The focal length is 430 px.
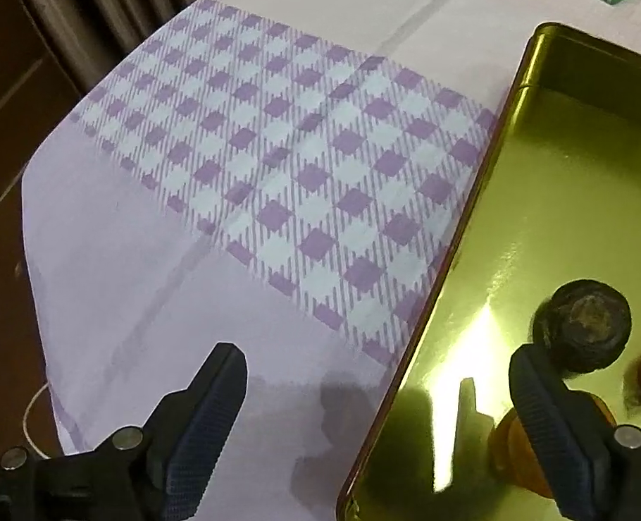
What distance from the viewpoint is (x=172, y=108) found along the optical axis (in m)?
0.245

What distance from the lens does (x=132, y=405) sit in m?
0.178

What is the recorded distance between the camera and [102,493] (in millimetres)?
63

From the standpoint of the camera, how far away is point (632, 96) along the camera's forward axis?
173 mm

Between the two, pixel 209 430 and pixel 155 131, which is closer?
pixel 209 430

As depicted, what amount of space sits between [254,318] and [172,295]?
4.3 cm

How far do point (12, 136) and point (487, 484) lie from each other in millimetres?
1277

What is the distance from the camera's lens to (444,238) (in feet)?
0.602

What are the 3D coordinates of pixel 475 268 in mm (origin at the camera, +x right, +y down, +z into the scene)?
(65, 4, 175)

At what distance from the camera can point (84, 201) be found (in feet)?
0.750

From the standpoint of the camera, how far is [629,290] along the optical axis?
0.520 feet

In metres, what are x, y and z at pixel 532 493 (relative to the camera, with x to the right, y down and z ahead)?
(0.079, 0.092, 0.137)

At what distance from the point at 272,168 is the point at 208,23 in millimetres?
151

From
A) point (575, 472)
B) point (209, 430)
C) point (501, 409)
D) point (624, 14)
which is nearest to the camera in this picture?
point (575, 472)

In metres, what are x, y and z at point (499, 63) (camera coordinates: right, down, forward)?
(0.102, -0.115, 0.219)

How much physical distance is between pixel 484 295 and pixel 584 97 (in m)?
0.129

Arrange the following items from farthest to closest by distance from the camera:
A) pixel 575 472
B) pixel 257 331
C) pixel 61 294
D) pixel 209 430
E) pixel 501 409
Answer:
pixel 61 294 > pixel 257 331 > pixel 501 409 > pixel 209 430 > pixel 575 472

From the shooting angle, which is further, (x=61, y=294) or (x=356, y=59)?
(x=356, y=59)

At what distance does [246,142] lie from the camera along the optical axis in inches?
8.80

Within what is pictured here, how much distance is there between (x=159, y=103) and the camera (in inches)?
9.81

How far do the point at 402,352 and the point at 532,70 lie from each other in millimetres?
157

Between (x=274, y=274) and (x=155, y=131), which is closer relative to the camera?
(x=274, y=274)

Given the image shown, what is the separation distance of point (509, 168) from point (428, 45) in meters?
0.099
